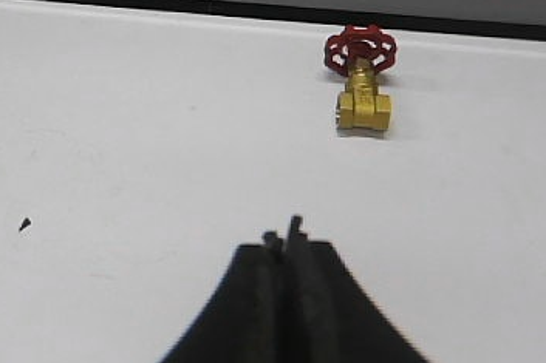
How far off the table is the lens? Approximately 33.5 cm.
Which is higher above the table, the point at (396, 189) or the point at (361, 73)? The point at (361, 73).
